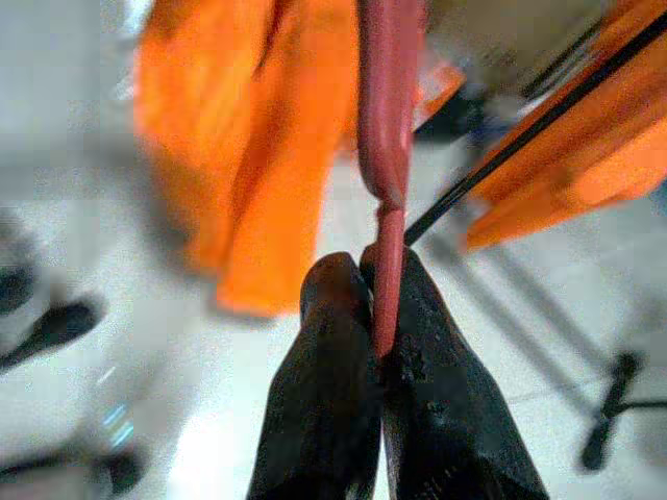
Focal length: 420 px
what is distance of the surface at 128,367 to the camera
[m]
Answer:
0.729
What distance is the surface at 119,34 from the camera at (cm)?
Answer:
97.9
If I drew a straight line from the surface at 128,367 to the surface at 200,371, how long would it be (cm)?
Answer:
12.0
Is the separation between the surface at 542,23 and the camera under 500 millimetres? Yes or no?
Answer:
no
